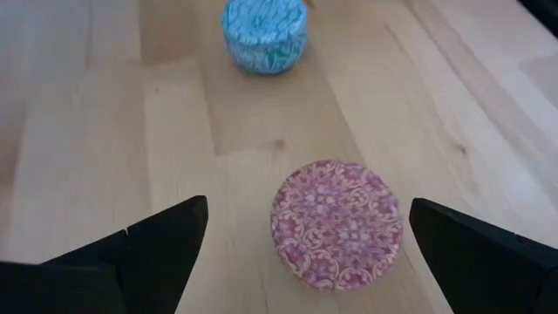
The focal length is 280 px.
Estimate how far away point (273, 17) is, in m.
0.197
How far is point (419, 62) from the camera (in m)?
0.222
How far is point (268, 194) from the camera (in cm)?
18.1
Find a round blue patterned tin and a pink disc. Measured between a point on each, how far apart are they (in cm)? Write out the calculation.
Round blue patterned tin: pixel (262, 23), depth ≈ 19.5 cm
Pink disc: pixel (336, 219), depth ≈ 13.2 cm
Gap across the image ≈ 12.9 cm
Depth gap = 19.5 - 13.2 = 6.3 cm
Distance = √(gap across the image² + depth gap²) = √(12.9² + 6.3²) = 14.4 cm
